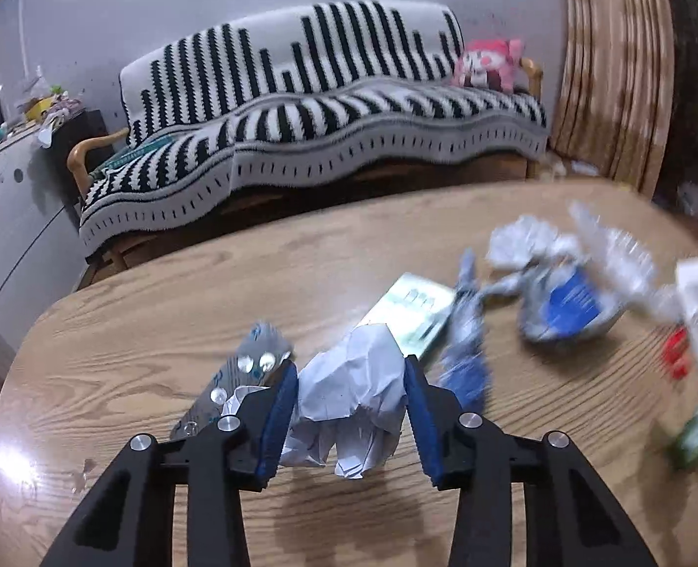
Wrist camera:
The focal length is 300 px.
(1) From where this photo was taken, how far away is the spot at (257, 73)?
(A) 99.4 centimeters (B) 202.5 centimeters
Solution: (A) 99.4 centimeters
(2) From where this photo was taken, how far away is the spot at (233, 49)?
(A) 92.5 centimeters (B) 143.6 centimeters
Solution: (A) 92.5 centimeters
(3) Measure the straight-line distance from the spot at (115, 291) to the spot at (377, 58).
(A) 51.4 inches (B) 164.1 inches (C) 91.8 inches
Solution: (A) 51.4 inches
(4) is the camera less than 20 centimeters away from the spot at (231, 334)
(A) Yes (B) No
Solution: (B) No
